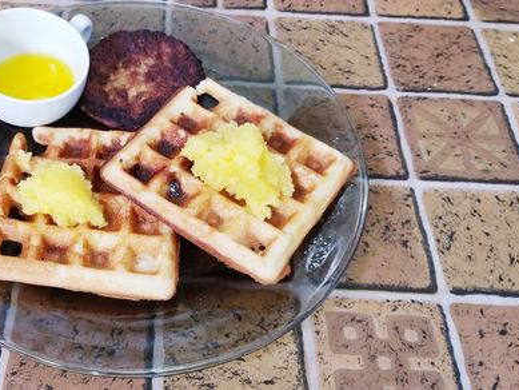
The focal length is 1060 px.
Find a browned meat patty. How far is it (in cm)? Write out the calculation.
Position in the image: (136, 76)
Edges: (83, 106), (188, 48)
Size in the image = sqrt((188 - 83)^2 + (106 - 48)^2) = 120 px
Actual size ≈ 7.2 cm
Distance from the camera = focal length * actual size / size in the image = 1060 * 7.2 / 120 = 63.6 cm
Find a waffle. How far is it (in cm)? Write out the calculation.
Position in the image: (219, 210)
Edges: (126, 146), (320, 215)
Size in the image = sqrt((320 - 126)^2 + (215 - 146)^2) = 206 px
Actual size ≈ 11.2 cm
Distance from the camera = focal length * actual size / size in the image = 1060 * 11.2 / 206 = 57.6 cm
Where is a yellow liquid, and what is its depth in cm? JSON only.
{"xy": [31, 76], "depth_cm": 63.2}
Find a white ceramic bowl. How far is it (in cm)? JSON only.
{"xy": [22, 40], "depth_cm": 63.8}
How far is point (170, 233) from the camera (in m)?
0.567
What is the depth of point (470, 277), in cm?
59.5
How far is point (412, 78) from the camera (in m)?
0.685
